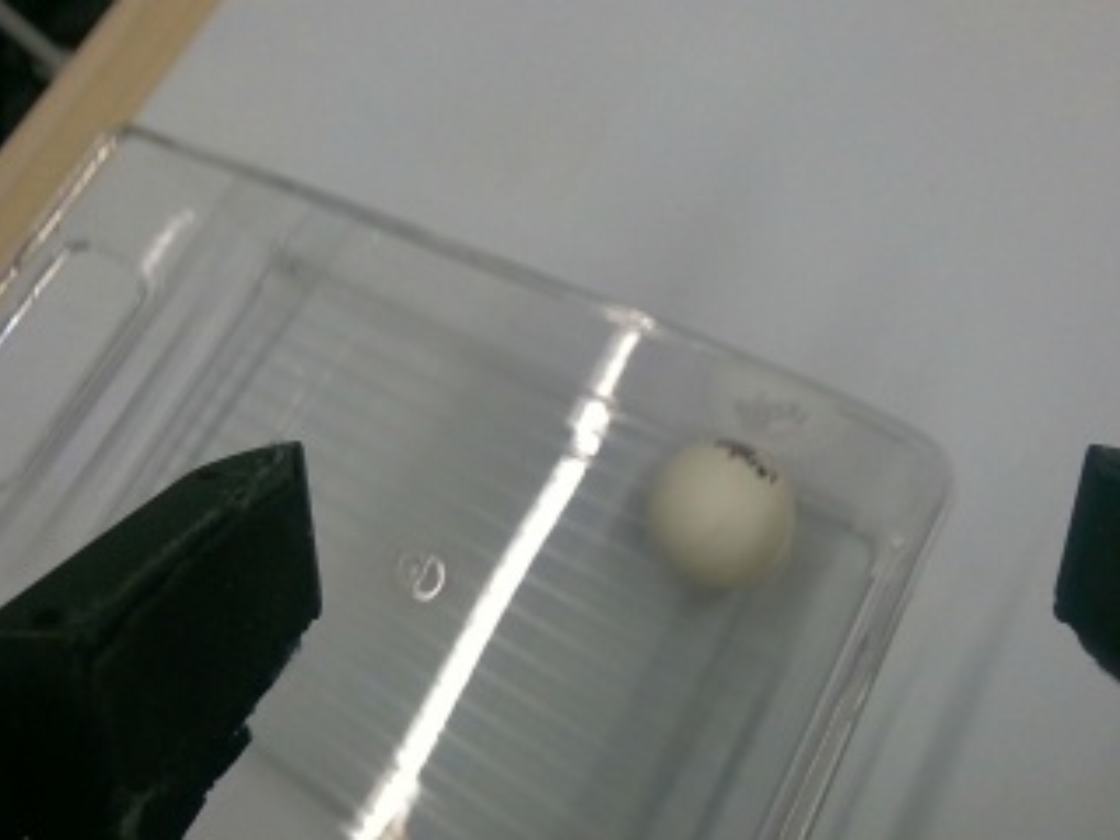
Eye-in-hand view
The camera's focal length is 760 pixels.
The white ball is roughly 38mm across.
